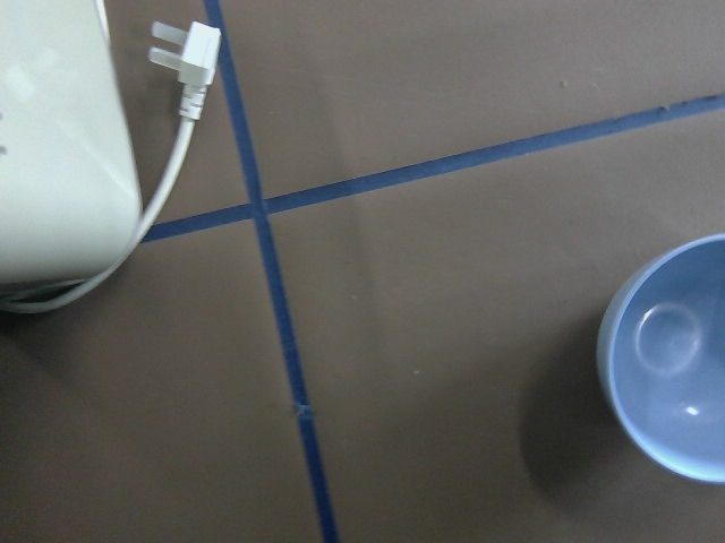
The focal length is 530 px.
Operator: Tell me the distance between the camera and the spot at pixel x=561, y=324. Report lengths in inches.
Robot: 13.4 inches
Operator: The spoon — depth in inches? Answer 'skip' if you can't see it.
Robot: skip
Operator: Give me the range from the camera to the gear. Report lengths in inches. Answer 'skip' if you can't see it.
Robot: skip
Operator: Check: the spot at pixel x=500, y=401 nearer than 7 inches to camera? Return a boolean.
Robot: false
